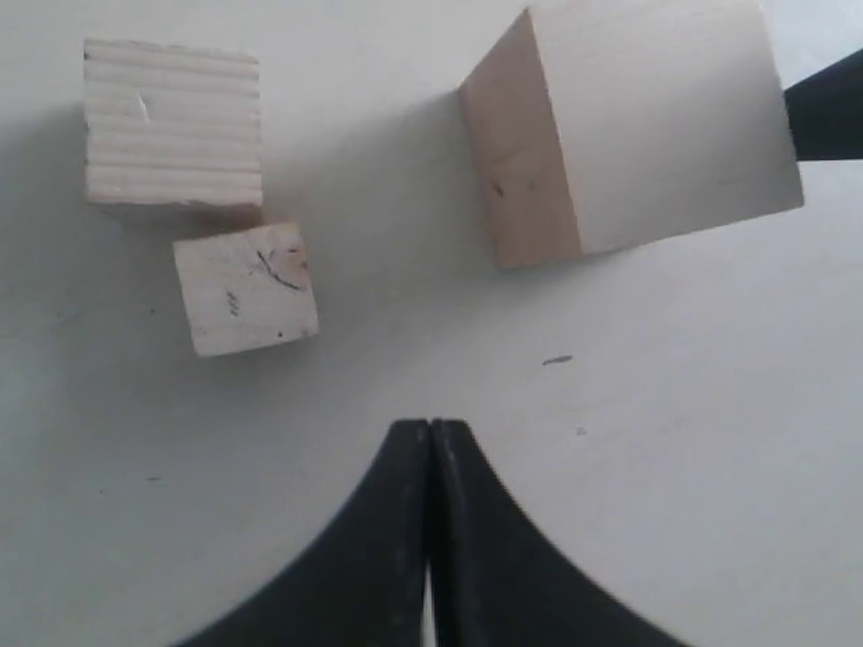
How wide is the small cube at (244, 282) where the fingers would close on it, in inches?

1.5 inches.

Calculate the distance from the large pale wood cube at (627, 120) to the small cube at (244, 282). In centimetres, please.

12.7 centimetres.

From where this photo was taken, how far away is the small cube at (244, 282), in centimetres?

21.6 centimetres.

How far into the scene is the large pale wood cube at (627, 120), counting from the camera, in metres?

0.180 metres.

